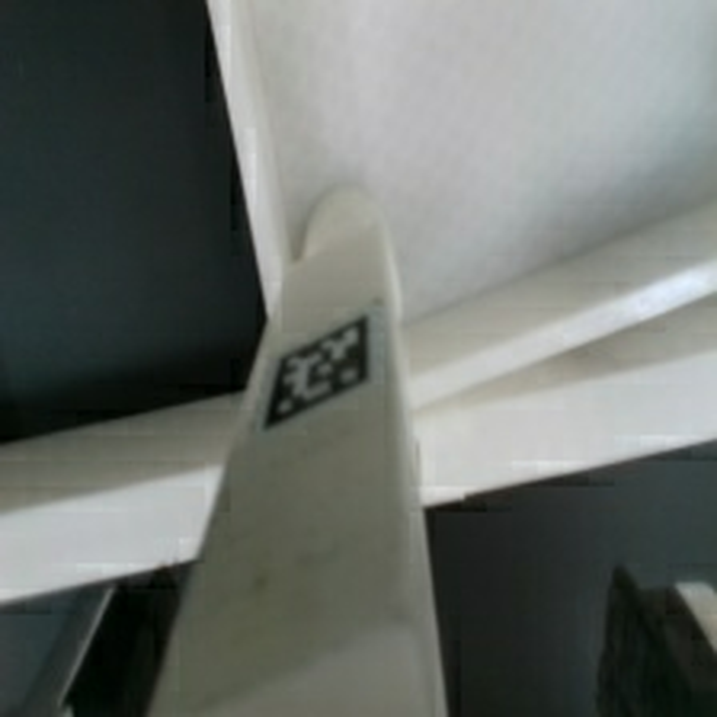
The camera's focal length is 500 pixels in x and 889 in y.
Pixel [200, 68] is at a depth of 17.0cm.
Pixel [270, 65] lies at roughly 16.8cm from the camera.
Straight-line distance, pixel [696, 452] to pixel [91, 510]: 23.9cm.
